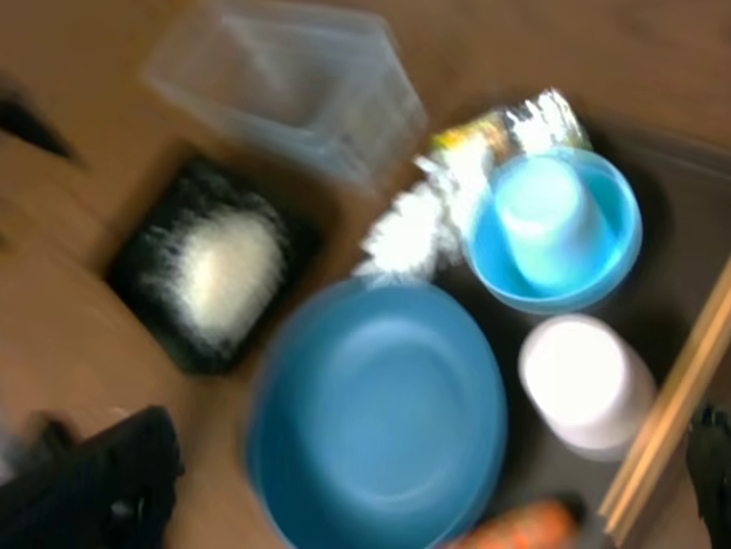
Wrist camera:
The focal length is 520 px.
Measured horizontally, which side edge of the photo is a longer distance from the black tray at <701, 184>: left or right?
left
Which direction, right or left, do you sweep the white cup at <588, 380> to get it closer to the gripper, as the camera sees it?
left
